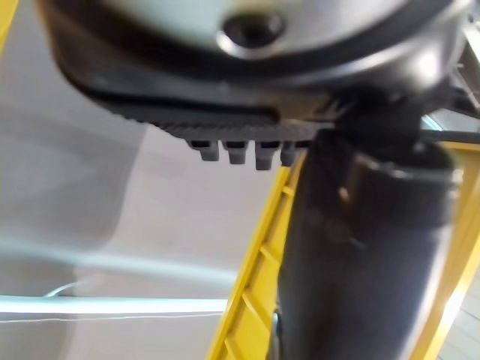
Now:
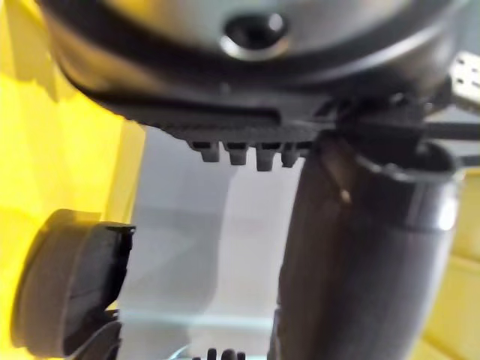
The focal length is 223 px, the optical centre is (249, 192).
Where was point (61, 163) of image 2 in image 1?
out of view
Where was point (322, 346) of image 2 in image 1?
on the gripper
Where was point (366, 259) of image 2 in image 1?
on the gripper
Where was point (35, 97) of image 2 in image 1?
out of view
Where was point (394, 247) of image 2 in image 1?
on the gripper
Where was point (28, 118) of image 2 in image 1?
out of view
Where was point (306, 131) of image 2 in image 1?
on the gripper
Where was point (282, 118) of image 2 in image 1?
on the gripper
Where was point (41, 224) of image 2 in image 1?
out of view
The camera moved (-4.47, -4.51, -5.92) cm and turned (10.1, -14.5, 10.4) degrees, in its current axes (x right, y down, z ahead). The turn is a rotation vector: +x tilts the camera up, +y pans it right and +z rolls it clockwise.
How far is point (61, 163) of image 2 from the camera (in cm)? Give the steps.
Match in image 1: out of view, so can't triangulate
Estimated depth ~ 23.4 cm
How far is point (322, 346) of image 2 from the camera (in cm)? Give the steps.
Match in image 1: it moves with the camera, so can't triangulate
Estimated depth ~ 5.8 cm
